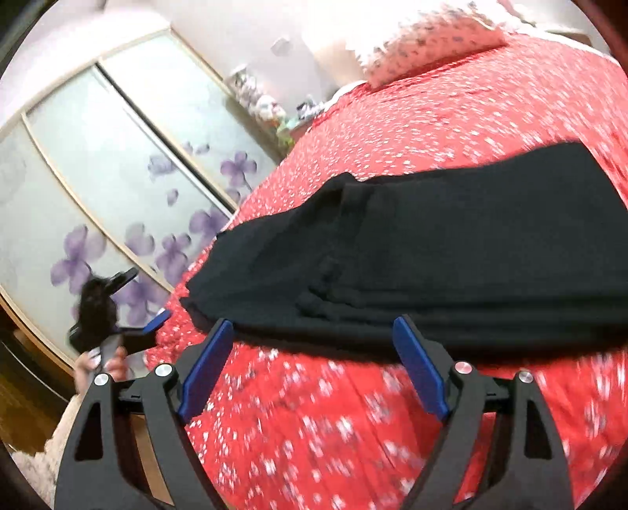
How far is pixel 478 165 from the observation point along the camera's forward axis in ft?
0.706

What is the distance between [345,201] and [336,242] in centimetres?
4.8

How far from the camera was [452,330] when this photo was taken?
118 millimetres

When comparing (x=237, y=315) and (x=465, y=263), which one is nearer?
(x=465, y=263)

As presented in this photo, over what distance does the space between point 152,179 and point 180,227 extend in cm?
40.6

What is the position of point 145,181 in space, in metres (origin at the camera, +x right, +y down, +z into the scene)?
(-1.142, -0.509, 1.304)

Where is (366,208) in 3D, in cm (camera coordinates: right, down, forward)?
(5.7, -5.2, 25.5)

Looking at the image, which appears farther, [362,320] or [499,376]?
[362,320]

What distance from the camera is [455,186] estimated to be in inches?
8.10

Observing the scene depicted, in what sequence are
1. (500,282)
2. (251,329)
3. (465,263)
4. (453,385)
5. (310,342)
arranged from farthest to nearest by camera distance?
(251,329) → (310,342) → (465,263) → (500,282) → (453,385)

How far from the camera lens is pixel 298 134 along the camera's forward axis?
65.49 inches

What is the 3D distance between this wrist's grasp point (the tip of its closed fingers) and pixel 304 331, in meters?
0.063

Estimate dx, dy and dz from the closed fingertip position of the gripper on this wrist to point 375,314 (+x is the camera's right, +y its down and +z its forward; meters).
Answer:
(0.044, 0.007, 0.044)

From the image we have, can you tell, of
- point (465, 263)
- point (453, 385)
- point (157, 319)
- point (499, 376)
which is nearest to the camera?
point (453, 385)

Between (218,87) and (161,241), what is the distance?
1.496 metres

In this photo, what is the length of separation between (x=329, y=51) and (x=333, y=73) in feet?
0.579

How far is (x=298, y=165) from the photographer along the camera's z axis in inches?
27.07

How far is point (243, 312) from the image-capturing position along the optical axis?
0.874ft

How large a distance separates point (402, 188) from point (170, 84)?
2.183 meters

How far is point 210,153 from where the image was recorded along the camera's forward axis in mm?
1672

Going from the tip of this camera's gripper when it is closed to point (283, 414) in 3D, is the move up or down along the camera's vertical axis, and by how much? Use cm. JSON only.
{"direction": "down", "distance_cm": 7.8}

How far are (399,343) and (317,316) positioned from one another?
10.9 cm

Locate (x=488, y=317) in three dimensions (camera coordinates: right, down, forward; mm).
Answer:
(99, 35, 108)

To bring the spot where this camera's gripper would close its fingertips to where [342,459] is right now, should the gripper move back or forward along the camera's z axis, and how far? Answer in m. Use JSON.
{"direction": "back", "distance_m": 0.026}

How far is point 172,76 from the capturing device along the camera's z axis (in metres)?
1.378

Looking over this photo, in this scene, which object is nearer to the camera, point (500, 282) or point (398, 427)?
point (398, 427)

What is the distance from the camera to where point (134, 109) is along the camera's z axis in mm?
1181
